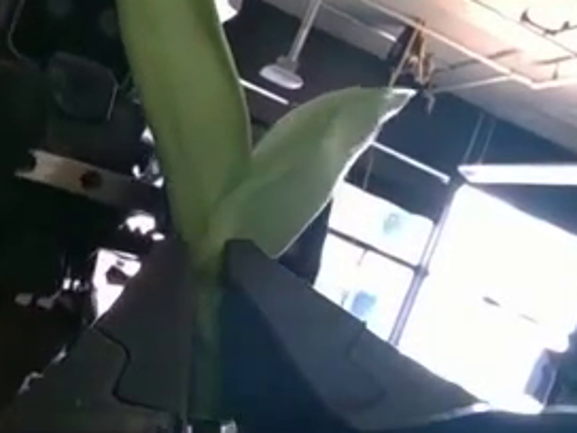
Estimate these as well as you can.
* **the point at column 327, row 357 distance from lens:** 7.2 centimeters.
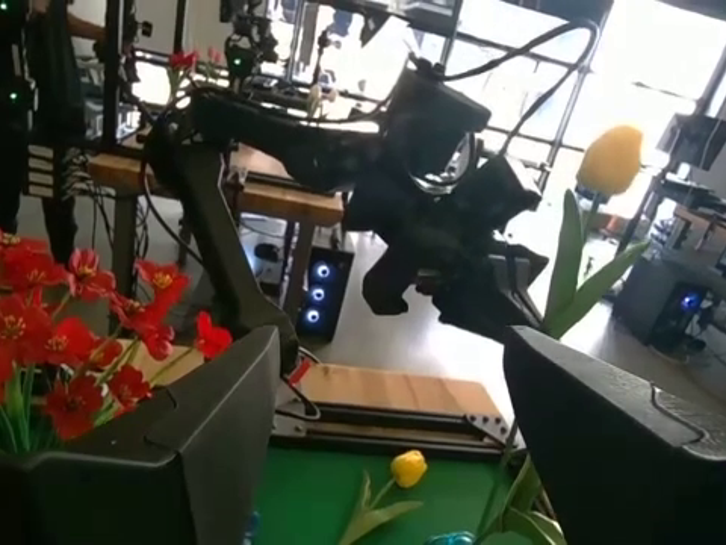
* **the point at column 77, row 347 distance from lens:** 26.4 centimeters.
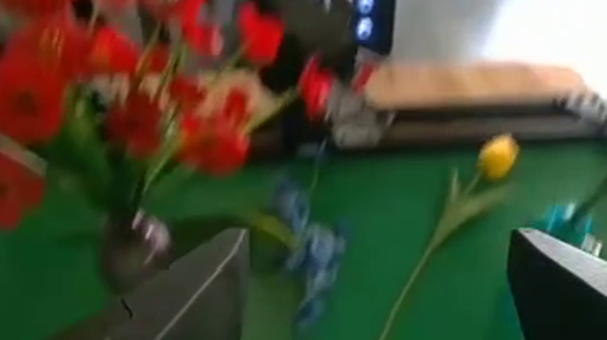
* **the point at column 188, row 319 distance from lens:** 7.2 centimeters.
